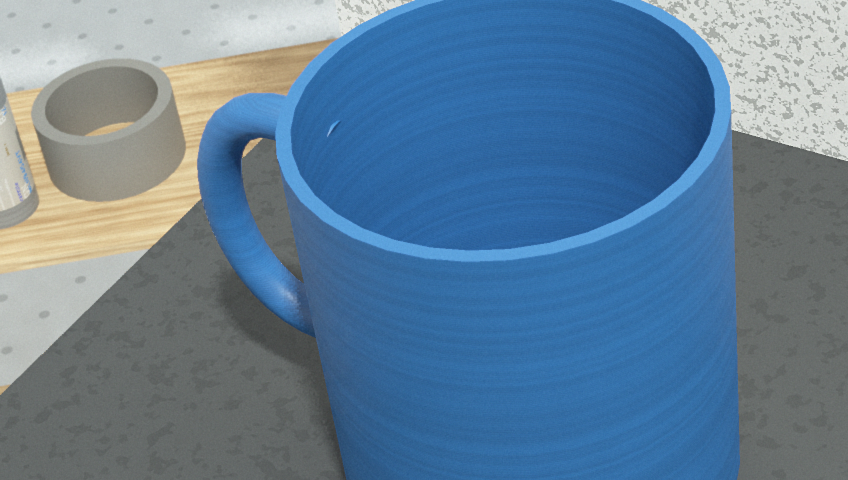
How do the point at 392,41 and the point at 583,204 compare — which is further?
the point at 583,204

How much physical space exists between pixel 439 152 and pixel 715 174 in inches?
3.47

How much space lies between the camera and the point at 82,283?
169.3cm

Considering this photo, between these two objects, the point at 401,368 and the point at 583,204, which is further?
the point at 583,204

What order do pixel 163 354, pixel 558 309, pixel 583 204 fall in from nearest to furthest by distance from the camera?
pixel 558 309 < pixel 583 204 < pixel 163 354

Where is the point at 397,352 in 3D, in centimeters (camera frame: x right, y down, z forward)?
(-0.5, 2.1, 37.8)

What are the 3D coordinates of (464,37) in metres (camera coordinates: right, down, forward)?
(0.009, -0.043, 0.426)

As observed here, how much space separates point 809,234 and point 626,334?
0.14 metres

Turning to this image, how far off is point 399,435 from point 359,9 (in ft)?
0.72

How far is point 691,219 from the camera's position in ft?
1.21

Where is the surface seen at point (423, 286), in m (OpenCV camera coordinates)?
(0.000, 0.008, 0.362)

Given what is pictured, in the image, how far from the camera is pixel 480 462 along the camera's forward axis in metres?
0.39

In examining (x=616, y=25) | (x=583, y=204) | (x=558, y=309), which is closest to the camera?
(x=558, y=309)

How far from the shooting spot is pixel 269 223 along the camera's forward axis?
527 millimetres

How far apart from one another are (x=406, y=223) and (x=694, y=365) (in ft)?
0.28

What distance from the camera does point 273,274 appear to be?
45.8cm

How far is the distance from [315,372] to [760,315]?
108mm

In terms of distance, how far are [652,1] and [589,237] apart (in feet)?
0.58

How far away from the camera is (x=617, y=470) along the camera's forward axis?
0.39 m

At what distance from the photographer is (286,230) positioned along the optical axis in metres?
0.52

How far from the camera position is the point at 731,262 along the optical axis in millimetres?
398

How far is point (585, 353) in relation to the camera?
0.37 metres

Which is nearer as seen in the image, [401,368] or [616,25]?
[401,368]
